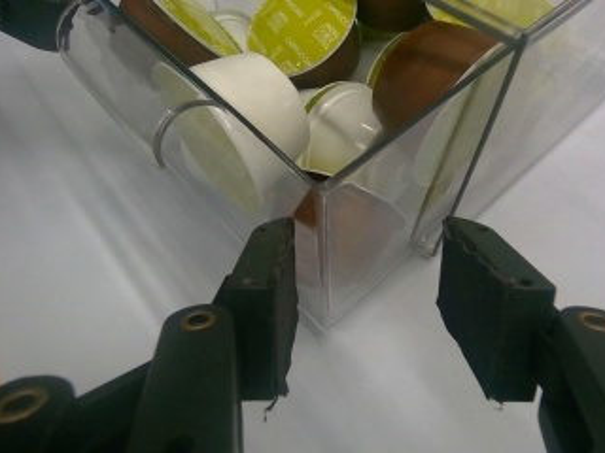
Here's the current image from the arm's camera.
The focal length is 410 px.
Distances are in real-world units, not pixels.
Can you estimate how far the spot at <16, 195> is from the spot at <507, 284>? A rough figure will do.

239 millimetres

Tell me the distance from the camera to the spot at <507, 284>. A rough figure will do.

68 millimetres

What depth does the camera see the spot at <208, 248> at? A rough figure will do.

197 millimetres

the depth at the spot at <34, 167>? A rough figure will do.

231 millimetres

